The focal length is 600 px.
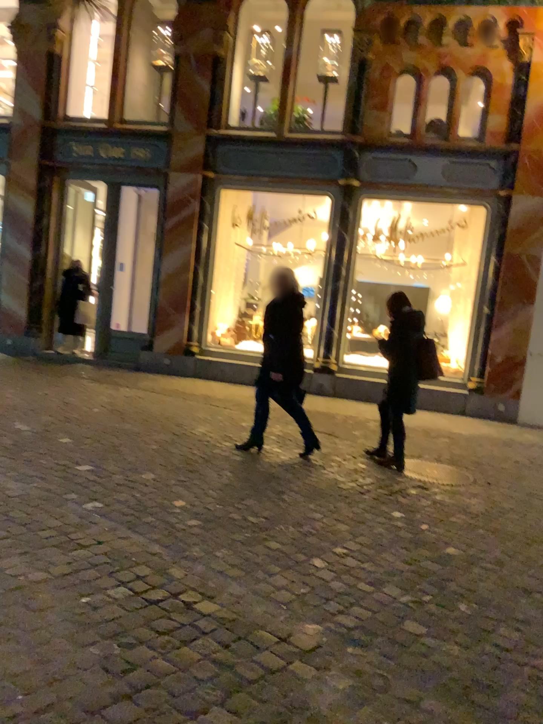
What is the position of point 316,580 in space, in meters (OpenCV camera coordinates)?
(0.22, 1.07, 2.84)

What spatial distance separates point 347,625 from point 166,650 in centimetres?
76

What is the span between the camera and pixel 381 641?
2375 millimetres

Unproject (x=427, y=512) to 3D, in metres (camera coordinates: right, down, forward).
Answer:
(1.02, 1.02, 3.90)

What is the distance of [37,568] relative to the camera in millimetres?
2631

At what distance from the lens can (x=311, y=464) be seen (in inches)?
187

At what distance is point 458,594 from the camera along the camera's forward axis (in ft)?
9.27

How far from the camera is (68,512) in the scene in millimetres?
3322

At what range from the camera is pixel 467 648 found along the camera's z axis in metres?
2.39

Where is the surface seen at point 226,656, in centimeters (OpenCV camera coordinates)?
(-16, 109, 216)

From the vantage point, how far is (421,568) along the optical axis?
10.0 feet

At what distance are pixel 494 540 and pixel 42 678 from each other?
8.57ft

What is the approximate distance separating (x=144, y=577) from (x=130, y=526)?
1.94ft

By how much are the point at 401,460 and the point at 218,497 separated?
1824 millimetres

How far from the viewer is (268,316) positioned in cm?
482

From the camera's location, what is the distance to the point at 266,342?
4.80 meters

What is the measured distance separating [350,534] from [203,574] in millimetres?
994
